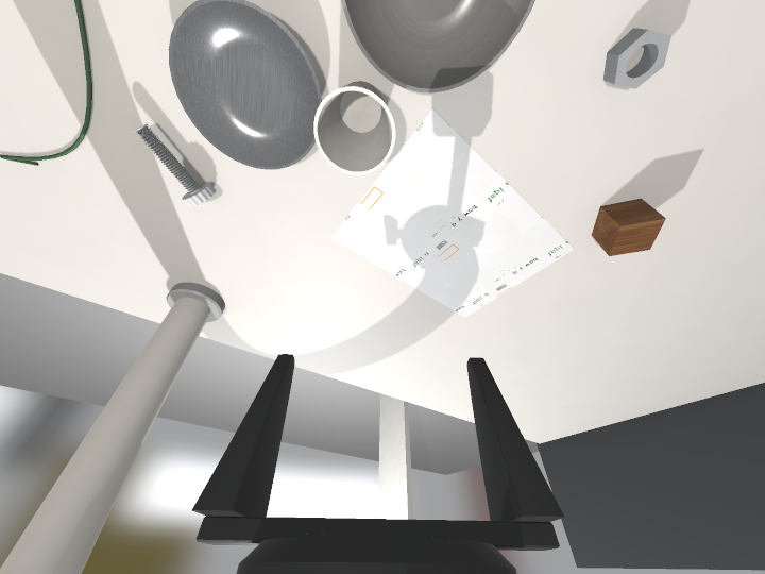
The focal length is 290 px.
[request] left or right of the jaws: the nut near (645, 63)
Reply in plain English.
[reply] Measured against the claw, the nut near (645, 63) lies right.
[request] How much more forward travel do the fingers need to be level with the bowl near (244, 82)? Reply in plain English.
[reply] In the pointing direction, the distance still to close between the jaws and the bowl near (244, 82) is 27.1 centimeters.
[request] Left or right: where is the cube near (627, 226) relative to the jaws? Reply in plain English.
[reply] The lateral correction needed for the cube near (627, 226) is to the right.
